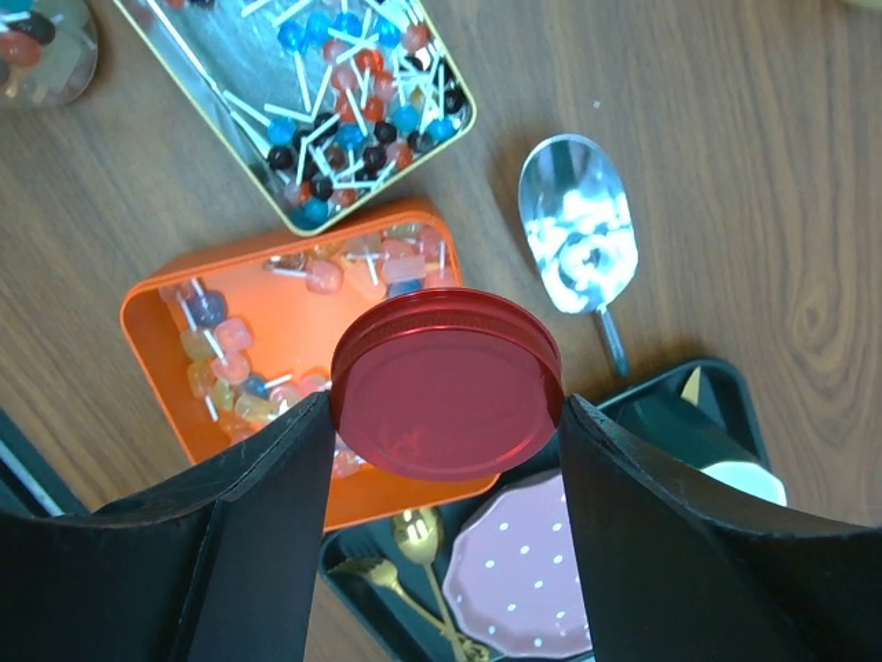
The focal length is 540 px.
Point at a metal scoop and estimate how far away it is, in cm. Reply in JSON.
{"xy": [571, 189], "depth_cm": 28.7}
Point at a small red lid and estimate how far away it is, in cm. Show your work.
Position in the image: (448, 393)
Endpoints: (332, 384), (560, 384)
Size in pixels = 560 - 332 = 228 px
Physical size ≈ 5.9 cm
Distance from the camera = focal length * physical size / size in pixels = 540 * 5.9 / 228 = 14.0 cm
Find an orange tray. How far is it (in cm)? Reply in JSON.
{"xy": [298, 334], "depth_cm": 35.6}
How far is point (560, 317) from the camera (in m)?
0.373
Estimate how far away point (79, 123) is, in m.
0.299
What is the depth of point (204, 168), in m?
0.315
